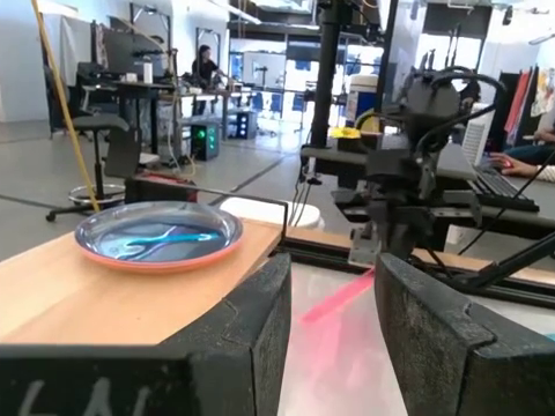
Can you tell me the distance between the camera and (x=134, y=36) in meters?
3.88

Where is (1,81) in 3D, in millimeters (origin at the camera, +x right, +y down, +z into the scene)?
(-3657, -1682, 5175)

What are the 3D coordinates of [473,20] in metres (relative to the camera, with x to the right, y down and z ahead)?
(2.592, -2.486, 4.780)

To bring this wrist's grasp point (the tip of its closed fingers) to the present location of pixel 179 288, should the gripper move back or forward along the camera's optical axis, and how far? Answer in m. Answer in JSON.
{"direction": "forward", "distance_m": 0.204}

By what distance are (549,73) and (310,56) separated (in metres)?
3.18

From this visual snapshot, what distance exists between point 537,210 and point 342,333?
0.69 meters

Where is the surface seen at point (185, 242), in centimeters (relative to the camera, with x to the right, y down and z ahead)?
(-9.1, 3.4, 38.1)

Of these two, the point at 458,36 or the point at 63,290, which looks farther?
the point at 458,36

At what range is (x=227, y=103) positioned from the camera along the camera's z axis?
16.498ft

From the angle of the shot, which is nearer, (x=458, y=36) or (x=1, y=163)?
(x=1, y=163)

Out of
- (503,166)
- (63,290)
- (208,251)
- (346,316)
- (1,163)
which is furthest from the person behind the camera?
(1,163)

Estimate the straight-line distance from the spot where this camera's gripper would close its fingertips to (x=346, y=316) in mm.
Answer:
464

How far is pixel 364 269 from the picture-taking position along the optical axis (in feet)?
2.19

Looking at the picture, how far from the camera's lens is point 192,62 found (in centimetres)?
499.1

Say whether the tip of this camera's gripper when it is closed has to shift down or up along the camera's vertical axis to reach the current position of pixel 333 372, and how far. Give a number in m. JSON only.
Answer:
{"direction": "down", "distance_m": 0.173}

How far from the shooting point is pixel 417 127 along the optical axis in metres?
0.43

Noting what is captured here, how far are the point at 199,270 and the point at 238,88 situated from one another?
503.5 cm

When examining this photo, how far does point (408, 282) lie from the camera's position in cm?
8.2

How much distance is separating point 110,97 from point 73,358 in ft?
13.66

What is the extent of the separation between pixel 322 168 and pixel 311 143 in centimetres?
8.8

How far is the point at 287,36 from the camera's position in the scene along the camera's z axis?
195.42 inches

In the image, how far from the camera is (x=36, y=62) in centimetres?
526.3

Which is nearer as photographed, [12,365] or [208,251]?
[12,365]

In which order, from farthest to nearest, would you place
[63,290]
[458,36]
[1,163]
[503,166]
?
[458,36] → [1,163] → [503,166] → [63,290]

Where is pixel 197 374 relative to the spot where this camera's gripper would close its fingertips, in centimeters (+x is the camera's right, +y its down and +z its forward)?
(-2.5, -0.3, -7.0)

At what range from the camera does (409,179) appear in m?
0.44

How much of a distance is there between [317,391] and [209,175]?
12.004ft
